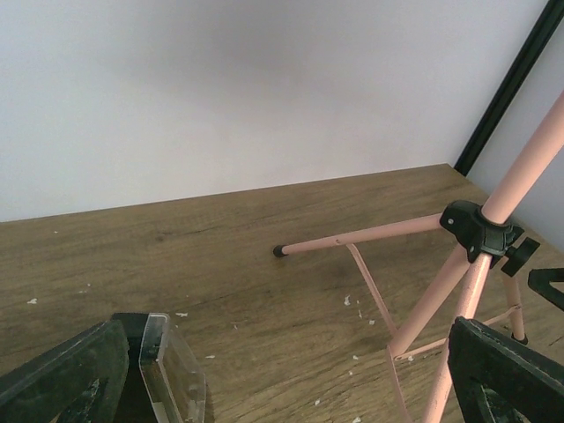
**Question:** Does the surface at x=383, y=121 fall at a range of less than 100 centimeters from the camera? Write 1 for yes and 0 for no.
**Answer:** 1

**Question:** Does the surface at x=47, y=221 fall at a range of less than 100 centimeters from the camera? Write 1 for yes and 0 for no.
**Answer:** 1

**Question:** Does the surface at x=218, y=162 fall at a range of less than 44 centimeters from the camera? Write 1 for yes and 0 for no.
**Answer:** 0

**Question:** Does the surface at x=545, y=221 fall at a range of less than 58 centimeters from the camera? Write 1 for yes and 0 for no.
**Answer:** 0

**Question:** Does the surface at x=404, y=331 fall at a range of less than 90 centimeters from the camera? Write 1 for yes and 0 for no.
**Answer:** 1

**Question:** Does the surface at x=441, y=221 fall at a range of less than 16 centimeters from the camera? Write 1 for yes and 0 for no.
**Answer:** 0

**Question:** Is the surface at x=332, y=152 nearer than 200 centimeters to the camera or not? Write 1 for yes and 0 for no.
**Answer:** 1

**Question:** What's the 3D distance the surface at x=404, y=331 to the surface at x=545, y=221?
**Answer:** 59.5 centimeters.

